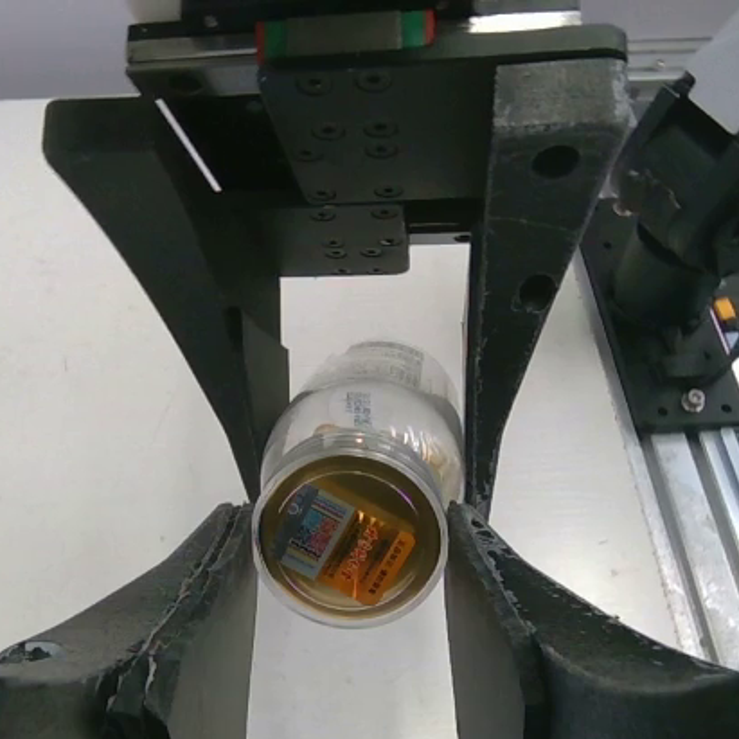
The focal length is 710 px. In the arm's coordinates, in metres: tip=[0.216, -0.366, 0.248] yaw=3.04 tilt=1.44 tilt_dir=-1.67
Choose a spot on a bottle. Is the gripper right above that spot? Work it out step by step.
Bottle: pixel (364, 450)
Spot straight below the gripper: (355, 523)
Offset right in the picture ≈ 0.002 m
Offset up in the picture ≈ 0.008 m
Picture right, in the arm's axes = (cos(yaw), sin(yaw)) = (cos(3.04), sin(3.04)) = (-0.995, 0.101)
Picture up, in the arm's axes = (-sin(yaw), cos(yaw)) = (-0.101, -0.995)
Move = offset right × picture right + offset up × picture up = 0.002 × (-0.995, 0.101) + 0.008 × (-0.101, -0.995) = (-0.003, -0.008) m
Target = tip + move = (0.216, -0.366) + (-0.003, -0.008) = (0.213, -0.374) m
Length of the move = √((-0.003)² + (-0.008)²) = 0.009 m
Lined up (within 0.02 m)? 0.009 < 0.02, so yes
